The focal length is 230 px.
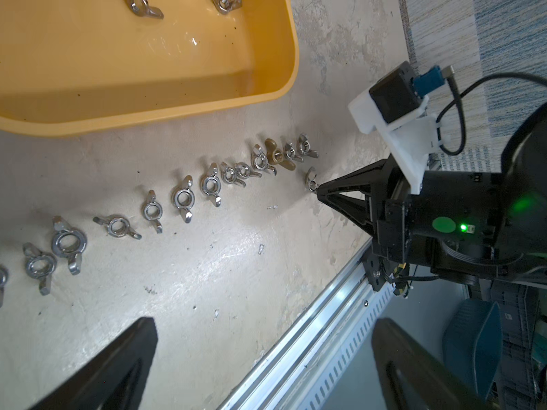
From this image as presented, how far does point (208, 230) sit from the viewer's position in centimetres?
23.3

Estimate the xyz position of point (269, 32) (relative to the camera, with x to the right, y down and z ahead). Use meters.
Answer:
(-0.005, -0.169, 0.236)

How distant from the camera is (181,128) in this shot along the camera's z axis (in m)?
0.215

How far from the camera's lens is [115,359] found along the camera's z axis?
0.221 feet

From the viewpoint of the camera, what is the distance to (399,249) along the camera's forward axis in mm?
220

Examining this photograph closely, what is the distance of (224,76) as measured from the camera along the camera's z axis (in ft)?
0.779

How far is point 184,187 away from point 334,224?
23.2 cm

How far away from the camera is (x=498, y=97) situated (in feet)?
1.594

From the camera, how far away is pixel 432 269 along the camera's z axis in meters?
0.397

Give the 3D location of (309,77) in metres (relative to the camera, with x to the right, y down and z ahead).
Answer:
(0.050, -0.168, 0.320)

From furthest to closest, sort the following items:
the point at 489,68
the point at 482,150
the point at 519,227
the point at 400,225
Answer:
the point at 482,150
the point at 489,68
the point at 400,225
the point at 519,227

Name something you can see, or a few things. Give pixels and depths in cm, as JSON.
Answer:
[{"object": "silver wing nut", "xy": [311, 176], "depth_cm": 32.2}]

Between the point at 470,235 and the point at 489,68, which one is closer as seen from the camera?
the point at 470,235

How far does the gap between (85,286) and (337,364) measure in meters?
0.342

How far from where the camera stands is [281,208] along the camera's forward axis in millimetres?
290

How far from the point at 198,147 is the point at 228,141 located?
0.035m

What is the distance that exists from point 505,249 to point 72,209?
0.328 meters

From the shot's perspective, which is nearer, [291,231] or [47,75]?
[47,75]
